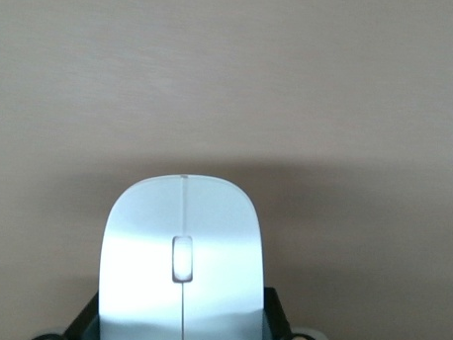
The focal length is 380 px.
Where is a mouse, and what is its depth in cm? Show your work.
Position in the image: (181, 266)
Edge pixels: (99, 284), (263, 284)
Apparent size = 263 - 99 = 164 px
Actual size ≈ 5.7 cm
Depth = focal length · actual size / apparent size = 380 · 5.7 / 164 = 13.2 cm
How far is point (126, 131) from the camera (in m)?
0.193
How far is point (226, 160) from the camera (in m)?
0.196
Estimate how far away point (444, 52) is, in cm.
19.3
